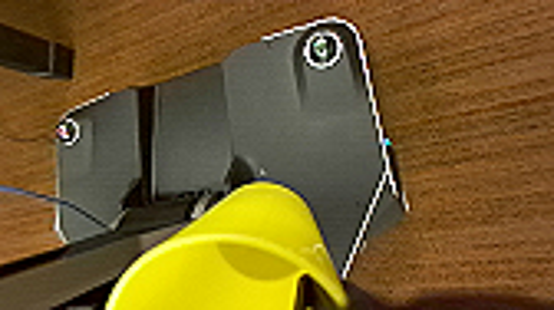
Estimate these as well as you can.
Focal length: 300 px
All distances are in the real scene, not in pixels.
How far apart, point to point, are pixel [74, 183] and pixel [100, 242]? 15.9 in.
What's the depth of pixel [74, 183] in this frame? 24.0 in.
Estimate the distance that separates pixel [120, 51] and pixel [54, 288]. 34.2 in.
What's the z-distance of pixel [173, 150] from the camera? 22.5 in.
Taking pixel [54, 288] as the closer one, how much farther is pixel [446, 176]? 16.5 in.
